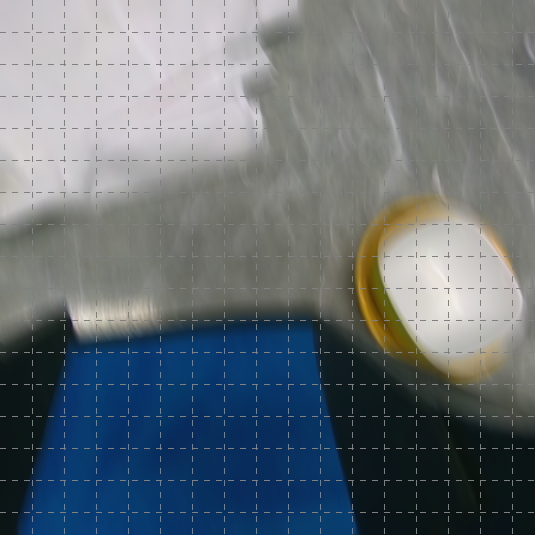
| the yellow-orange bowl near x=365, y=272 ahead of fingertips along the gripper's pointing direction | 12 cm |
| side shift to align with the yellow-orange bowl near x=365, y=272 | right by 12 cm |
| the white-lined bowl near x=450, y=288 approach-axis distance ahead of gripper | 13 cm |
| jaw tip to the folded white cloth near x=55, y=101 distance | 27 cm |
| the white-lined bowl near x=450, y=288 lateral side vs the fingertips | right |
